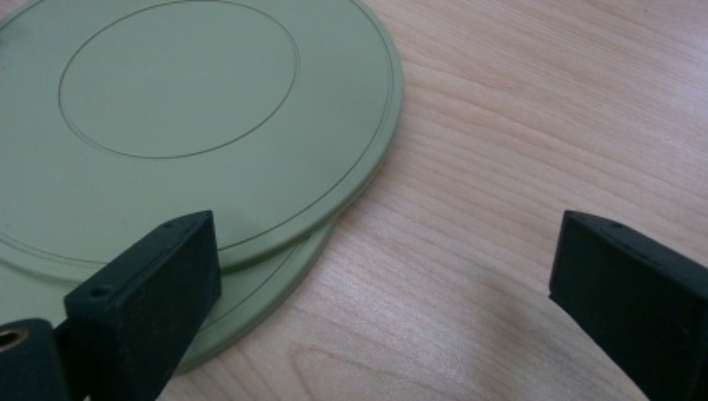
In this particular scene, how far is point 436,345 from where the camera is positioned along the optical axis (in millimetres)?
104

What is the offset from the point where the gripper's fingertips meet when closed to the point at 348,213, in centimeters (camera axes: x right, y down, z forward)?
(-1.1, -0.2, 1.1)

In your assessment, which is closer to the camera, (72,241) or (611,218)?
(72,241)

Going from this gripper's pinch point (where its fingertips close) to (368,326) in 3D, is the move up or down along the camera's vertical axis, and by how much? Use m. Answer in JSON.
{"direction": "down", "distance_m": 0.030}

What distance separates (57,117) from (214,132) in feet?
0.147

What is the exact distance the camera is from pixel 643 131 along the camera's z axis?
14.7cm

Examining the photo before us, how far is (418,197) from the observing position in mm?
127

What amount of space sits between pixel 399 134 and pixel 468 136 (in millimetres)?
27

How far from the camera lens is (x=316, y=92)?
119 millimetres

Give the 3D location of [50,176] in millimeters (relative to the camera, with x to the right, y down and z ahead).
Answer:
(-80, -6, 96)

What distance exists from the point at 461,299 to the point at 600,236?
1.88 inches

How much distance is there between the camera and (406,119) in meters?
0.145

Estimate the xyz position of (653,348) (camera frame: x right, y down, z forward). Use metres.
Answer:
(0.052, 0.026, 0.062)

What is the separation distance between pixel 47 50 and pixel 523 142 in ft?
0.567

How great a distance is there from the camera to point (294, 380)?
3.86 inches

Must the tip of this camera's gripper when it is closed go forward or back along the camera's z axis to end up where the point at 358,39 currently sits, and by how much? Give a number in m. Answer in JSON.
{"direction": "forward", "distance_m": 0.027}

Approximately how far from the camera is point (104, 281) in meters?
0.059

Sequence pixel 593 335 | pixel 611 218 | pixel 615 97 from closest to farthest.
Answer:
pixel 593 335 < pixel 611 218 < pixel 615 97

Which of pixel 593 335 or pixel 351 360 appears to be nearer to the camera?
pixel 593 335

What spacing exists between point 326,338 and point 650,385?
73mm

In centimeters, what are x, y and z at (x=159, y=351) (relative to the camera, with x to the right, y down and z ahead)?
(-3.5, 2.7, 6.4)

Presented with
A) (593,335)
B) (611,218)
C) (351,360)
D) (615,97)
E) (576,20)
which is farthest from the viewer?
(576,20)

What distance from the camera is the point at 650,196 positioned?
5.18 inches

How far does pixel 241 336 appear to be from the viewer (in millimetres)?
101

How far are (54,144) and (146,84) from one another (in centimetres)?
3.2

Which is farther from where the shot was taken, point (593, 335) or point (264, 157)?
point (264, 157)

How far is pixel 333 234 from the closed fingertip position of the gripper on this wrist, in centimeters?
1.8
